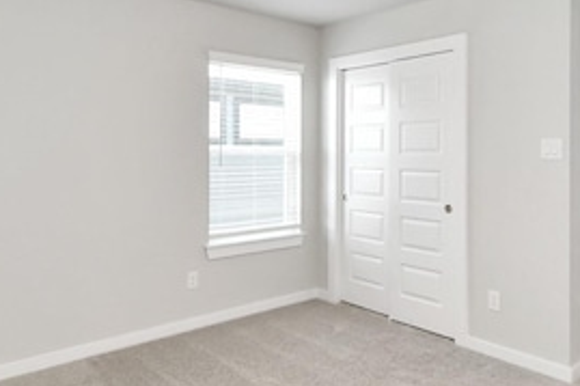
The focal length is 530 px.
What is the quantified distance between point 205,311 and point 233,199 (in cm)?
87

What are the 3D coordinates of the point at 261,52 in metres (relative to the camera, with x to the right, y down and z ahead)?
(-0.20, -1.17, 4.37)

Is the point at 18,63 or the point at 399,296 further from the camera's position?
the point at 399,296

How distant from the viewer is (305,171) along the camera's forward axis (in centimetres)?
475

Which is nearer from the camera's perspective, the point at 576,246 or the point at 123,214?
the point at 576,246

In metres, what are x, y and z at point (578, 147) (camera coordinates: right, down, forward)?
(1.73, -0.28, 2.99)

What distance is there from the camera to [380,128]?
4.21m

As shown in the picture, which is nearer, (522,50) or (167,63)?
(522,50)

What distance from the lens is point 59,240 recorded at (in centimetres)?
357

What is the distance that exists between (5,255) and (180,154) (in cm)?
125

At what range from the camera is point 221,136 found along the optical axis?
427 cm

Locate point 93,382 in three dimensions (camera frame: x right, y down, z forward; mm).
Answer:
(-1086, 1057, 3309)

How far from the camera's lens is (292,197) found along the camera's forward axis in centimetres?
475

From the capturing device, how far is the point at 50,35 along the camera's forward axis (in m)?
3.43

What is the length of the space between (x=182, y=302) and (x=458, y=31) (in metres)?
2.79

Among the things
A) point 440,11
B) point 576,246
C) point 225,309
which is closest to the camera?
point 576,246

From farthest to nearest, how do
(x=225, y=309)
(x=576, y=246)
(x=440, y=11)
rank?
(x=225, y=309)
(x=440, y=11)
(x=576, y=246)

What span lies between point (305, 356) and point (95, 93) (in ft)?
7.17

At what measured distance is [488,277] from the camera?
11.4 feet

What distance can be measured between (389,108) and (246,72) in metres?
1.20

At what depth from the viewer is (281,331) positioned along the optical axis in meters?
4.04

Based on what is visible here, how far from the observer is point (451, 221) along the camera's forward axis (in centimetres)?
369

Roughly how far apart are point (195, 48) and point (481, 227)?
8.01 feet
